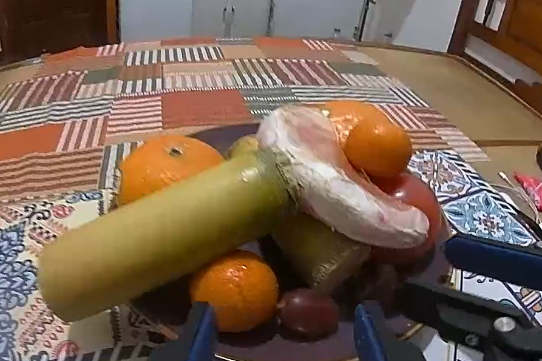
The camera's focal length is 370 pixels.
Question: Is the long green fruit at (166, 234) narrow enough to go between the gripper's fingers at their full opening of 50mm?
[A] No
[B] Yes
Answer: [B]

Question: Direction in the image for moving the long green fruit at (166, 234) to the brown plate at (264, 349)? Choose up or down.
[A] up
[B] down
Answer: [B]

Question: The long green fruit at (166, 234) is fixed in place; which horizontal direction should the brown plate at (264, 349) be shifted to reach it?
[A] left
[B] right
Answer: [A]

